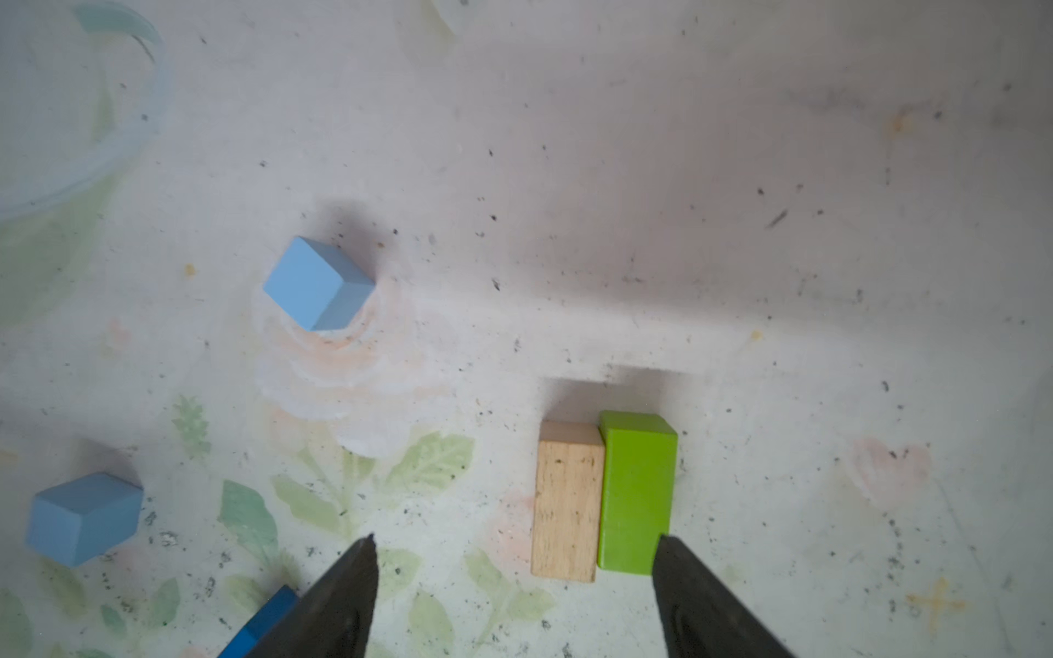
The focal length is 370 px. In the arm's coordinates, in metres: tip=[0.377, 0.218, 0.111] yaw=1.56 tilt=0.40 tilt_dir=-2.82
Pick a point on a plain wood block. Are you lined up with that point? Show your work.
Plain wood block: at (572, 444)
Going straight down, the gripper lands at: (534, 454)
Offset right in the picture: about 0.016 m
Offset up in the picture: about 0.004 m
Picture right, in the arm's axes = (cos(yaw), sin(yaw)) = (cos(1.56), sin(1.56)) = (0.011, 1.000)
Picture up, in the arm's axes = (-sin(yaw), cos(yaw)) = (-1.000, 0.011)
Move = offset right * picture right + offset up * picture up = 0.016 * (0.011, 1.000) + 0.004 * (-1.000, 0.011) = (-0.004, 0.016) m
New position = tip + move = (0.377, 0.218) + (-0.004, 0.016) = (0.373, 0.234) m
Distance to move = sqrt((-0.004)^2 + 0.016^2) = 0.016 m
Lined up (within 0.02 m)? 0.016 < 0.02, so yes
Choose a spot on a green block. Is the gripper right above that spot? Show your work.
Green block: at (638, 435)
Going straight down, the gripper lands at: (534, 454)
Offset right in the picture: about 0.044 m
Offset up in the picture: about 0.009 m
Picture right, in the arm's axes = (cos(yaw), sin(yaw)) = (cos(1.56), sin(1.56)) = (0.011, 1.000)
Picture up, in the arm's axes = (-sin(yaw), cos(yaw)) = (-1.000, 0.011)
Move = offset right * picture right + offset up * picture up = 0.044 * (0.011, 1.000) + 0.009 * (-1.000, 0.011) = (-0.009, 0.044) m
New position = tip + move = (0.377, 0.218) + (-0.009, 0.044) = (0.368, 0.262) m
Distance to move = sqrt((-0.009)^2 + 0.044^2) = 0.045 m
Lined up (within 0.02 m)? 0.045 >= 0.02, so no
